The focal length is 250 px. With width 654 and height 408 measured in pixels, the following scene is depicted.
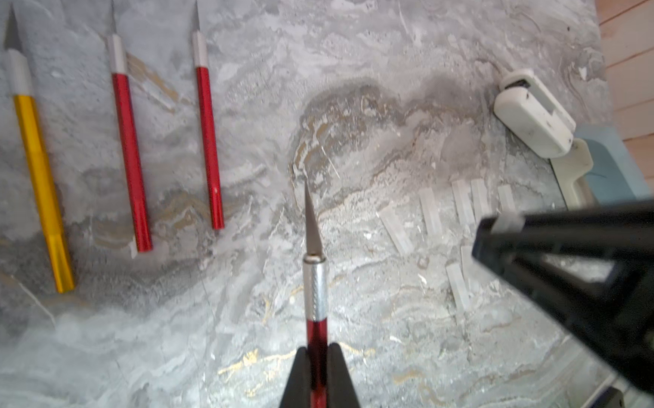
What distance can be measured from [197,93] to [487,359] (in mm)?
336

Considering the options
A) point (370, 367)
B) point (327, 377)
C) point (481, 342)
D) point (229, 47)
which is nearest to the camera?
point (327, 377)

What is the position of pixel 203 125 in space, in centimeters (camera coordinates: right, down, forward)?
(-7.6, -4.5, 15.4)

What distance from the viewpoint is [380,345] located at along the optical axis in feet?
0.666

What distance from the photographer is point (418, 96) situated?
23.5 centimetres

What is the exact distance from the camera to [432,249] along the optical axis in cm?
23.2

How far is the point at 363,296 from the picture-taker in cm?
19.9

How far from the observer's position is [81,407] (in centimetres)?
12.5

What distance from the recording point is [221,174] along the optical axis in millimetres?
162

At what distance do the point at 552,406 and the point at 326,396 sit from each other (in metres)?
0.382

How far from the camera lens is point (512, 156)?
28.7 centimetres

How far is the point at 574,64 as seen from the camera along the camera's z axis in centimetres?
35.2

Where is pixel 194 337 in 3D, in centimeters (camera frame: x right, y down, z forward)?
(-8.1, 7.7, 14.9)

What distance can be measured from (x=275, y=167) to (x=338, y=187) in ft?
0.167

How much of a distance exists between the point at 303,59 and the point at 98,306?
0.644ft

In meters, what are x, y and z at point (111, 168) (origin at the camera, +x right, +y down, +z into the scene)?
(-0.122, -0.019, 0.138)

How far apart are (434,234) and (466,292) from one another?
68 mm

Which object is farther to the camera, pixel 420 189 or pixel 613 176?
pixel 613 176

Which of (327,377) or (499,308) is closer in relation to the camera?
(327,377)

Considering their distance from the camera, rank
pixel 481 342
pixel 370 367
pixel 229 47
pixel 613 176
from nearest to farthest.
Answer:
pixel 229 47, pixel 370 367, pixel 481 342, pixel 613 176

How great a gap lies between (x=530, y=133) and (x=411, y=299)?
0.212 metres

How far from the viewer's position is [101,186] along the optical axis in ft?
0.446
